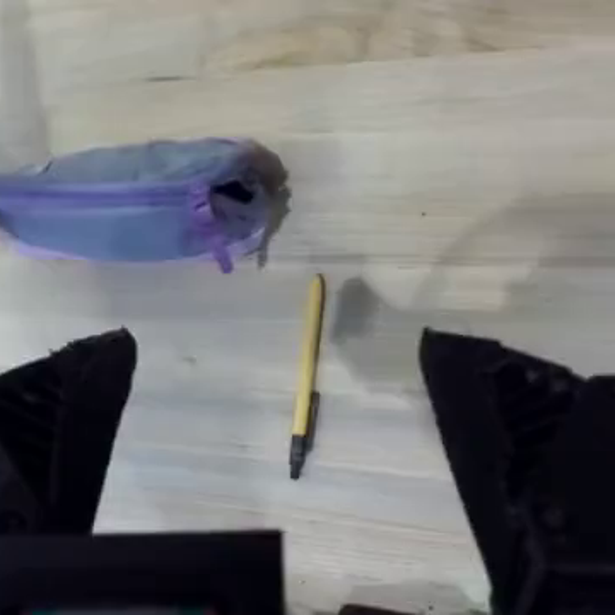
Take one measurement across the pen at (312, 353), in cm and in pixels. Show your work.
True size ≈ 14.6 cm
Edge pixels: (298, 478), (321, 276)
Apparent size = √((321 − 298)² + (478 − 276)²) = 203 px
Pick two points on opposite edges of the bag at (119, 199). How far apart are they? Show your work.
True size ≈ 7.3 cm
Edge pixels: (114, 260), (124, 148)
Apparent size = √((124 − 114)² + (260 − 148)²) = 112 px
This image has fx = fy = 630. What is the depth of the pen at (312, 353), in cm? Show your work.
Distance from the camera = focal length × true size / apparent size = 630 × 14.6 / 203 = 45.3 cm
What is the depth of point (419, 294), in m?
0.42
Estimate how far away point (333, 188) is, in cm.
43.3
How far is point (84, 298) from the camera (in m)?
0.49
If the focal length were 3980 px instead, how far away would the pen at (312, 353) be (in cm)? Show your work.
Distance from the camera = focal length × true size / apparent size = 3980 × 14.6 / 203 = 286.2 cm
